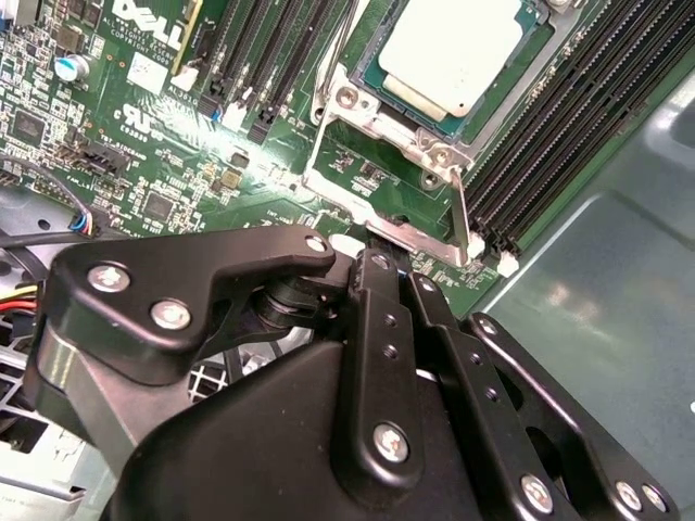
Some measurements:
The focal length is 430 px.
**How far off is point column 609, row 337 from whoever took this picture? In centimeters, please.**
15.4 centimeters.

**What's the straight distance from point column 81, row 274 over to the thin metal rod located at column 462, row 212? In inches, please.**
6.0 inches.

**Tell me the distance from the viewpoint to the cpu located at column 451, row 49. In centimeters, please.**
15.8 centimeters.

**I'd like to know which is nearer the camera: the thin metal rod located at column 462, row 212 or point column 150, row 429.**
Point column 150, row 429.

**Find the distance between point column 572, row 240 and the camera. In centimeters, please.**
19.1 centimeters.

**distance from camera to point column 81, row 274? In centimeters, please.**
6.8 centimeters.

